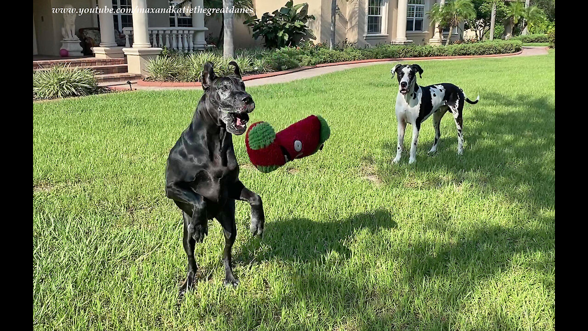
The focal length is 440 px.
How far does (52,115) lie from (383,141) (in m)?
6.12

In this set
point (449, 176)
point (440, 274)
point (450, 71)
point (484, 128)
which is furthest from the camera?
point (450, 71)

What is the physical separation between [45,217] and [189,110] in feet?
17.3

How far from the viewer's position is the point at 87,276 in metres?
3.12

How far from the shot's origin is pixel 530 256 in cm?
348

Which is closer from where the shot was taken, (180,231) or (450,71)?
(180,231)

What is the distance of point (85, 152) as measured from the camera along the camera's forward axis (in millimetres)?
6055

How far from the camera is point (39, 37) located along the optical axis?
17.2 metres

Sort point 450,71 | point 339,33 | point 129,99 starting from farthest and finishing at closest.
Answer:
point 339,33 > point 450,71 > point 129,99

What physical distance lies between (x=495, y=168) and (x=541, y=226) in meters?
1.79

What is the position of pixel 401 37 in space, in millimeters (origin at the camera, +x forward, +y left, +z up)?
(26312, -6438, 7652)

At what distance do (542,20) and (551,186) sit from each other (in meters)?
46.0

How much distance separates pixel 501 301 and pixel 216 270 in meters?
2.00

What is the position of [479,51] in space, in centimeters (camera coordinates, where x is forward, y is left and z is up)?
(2709, -1146, 706)

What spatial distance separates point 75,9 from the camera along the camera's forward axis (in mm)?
16688

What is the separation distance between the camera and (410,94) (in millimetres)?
5621

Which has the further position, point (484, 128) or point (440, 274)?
point (484, 128)

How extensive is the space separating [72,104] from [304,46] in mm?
13083

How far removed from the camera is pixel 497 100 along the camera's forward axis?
10.5 m

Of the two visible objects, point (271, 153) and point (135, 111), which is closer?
point (271, 153)

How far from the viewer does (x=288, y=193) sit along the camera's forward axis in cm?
475

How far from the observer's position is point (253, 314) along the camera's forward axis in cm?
282

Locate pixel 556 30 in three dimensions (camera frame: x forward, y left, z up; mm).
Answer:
(2861, -1714, 883)
